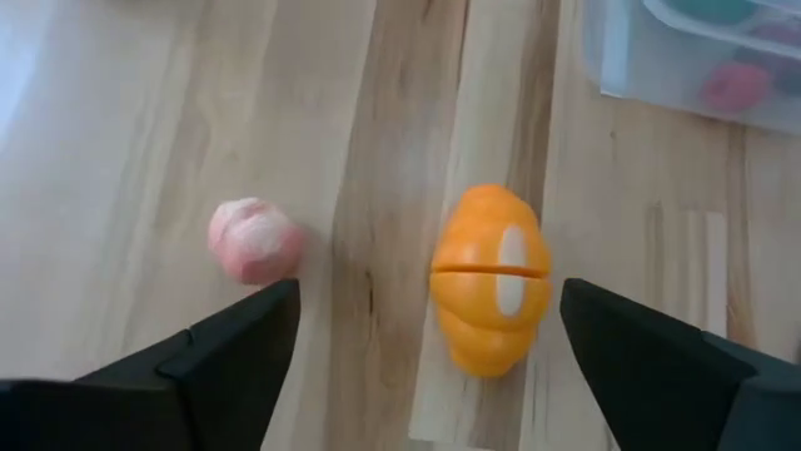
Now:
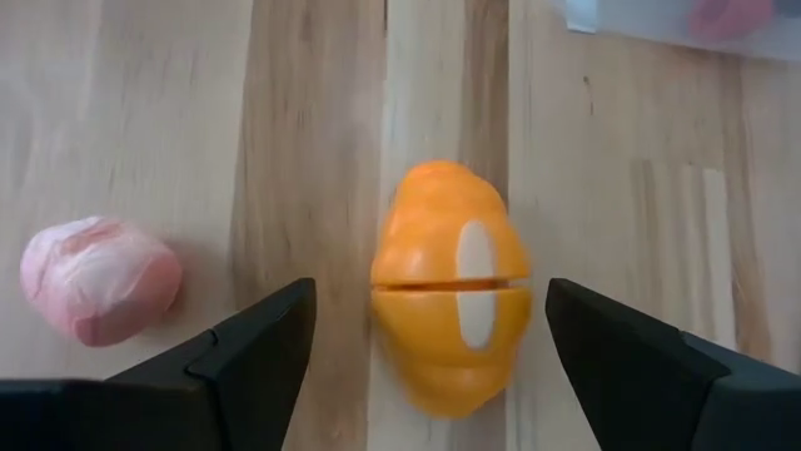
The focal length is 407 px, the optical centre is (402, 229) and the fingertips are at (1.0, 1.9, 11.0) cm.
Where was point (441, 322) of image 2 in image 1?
[483, 295]
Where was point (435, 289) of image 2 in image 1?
[481, 271]
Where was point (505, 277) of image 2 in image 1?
[533, 269]
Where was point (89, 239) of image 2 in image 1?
[254, 211]
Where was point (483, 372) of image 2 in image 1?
[513, 337]
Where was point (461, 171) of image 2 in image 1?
[506, 193]
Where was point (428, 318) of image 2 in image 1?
[473, 291]
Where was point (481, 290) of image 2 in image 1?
[514, 275]
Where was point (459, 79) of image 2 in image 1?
[511, 126]
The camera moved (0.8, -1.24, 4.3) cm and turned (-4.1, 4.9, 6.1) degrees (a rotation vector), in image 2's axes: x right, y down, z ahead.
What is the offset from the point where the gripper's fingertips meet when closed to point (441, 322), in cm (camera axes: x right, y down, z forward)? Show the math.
Match in image 1: (483, 295)
Lens distortion: small
With the camera's turn undone = (483, 295) rotated by (4.1, -4.9, -6.1) degrees = (452, 258)
Shift in y = 258 - 322 = -64 px
Pixels from centre = 258 - 229 = 29 px
Depth = (focal length · move down - pixels from centre · move ahead) / shift = (407 · (-1.24) - 29 · 4.3) / (-64) = (-504.68 - 124.7) / (-64) = -629.38 / (-64) = 9.8 cm
Right of the camera = (x - centre x) · depth / focal length = (441 - 402) · 9.8 / 407 = 0.9 cm
Down from the camera = (y - centre y) · depth / focal length = (322 - 229) · 9.8 / 407 = 2.2 cm
From the fingertips = (right, down, depth) - fingertips = (0.9, 2.2, 9.8) - (1.0, 1.9, 11.0) = (-0.1, 0.3, -1.2) cm
Between the fingers? yes
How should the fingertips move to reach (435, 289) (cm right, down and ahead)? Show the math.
Match in image 1: (481, 271)
Lens distortion: small
With the camera's turn undone = (481, 271) rotated by (4.1, -4.9, -6.1) degrees = (448, 235)
Shift in y = 235 - 289 = -54 px
Pixels from centre = 235 - 229 = 6 px
Depth = (focal length · move down - pixels from centre · move ahead) / shift = (407 · (-1.24) - 6 · 4.3) / (-54) = (-504.68 - 25.8) / (-54) = -530.48 / (-54) = 9.8 cm
Right of the camera = (x - centre x) · depth / focal length = (435 - 402) · 9.8 / 407 = 0.8 cm
Down from the camera = (y - centre y) · depth / focal length = (289 - 229) · 9.8 / 407 = 1.4 cm
From the fingertips = (right, down, depth) - fingertips = (0.8, 1.4, 9.8) - (1.0, 1.9, 11.0) = (-0.2, -0.5, -1.2) cm
Between the fingers? yes
